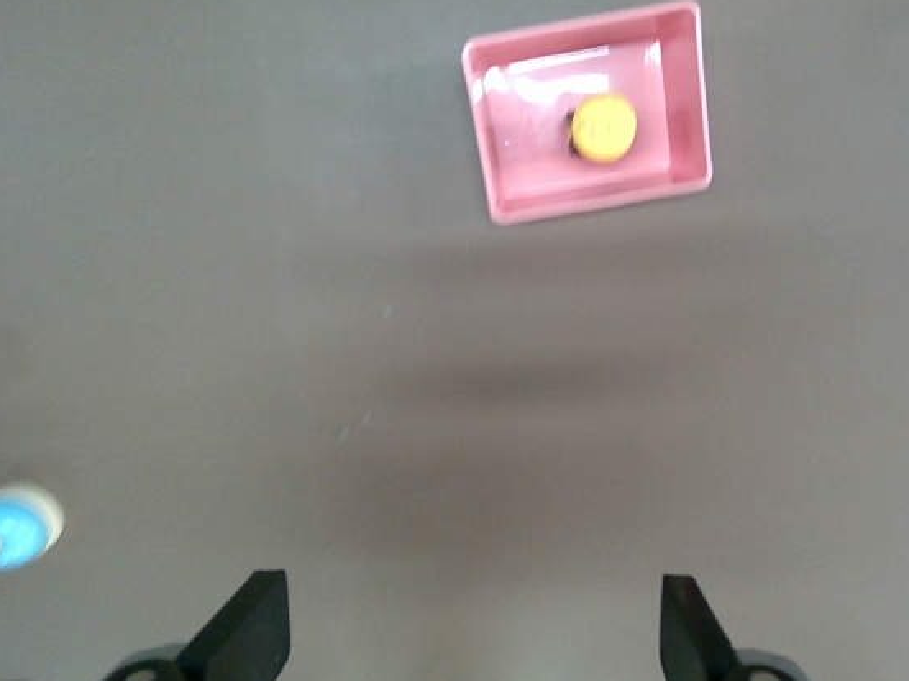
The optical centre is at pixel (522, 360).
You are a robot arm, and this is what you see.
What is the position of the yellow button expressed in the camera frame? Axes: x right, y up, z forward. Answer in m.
[0.050, 0.146, 0.384]
